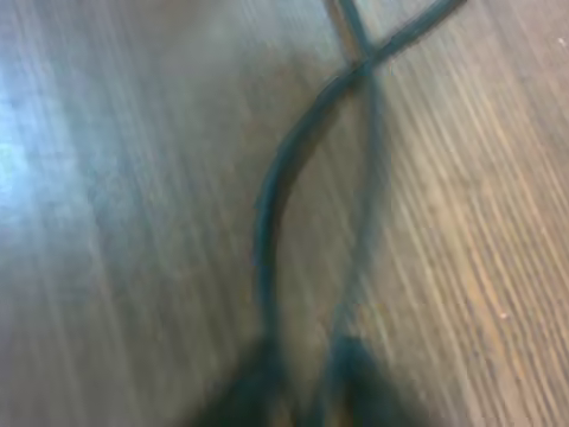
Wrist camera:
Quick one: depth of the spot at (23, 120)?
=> Looks like 10.9 cm.
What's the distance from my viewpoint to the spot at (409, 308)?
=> Roughly 10.2 cm from the viewpoint.
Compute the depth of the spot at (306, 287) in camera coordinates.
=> Around 10.3 cm.
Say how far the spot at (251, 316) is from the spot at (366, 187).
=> ~4.7 cm
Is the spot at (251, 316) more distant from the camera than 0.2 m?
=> Nope
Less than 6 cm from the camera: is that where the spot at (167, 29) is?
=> Nope
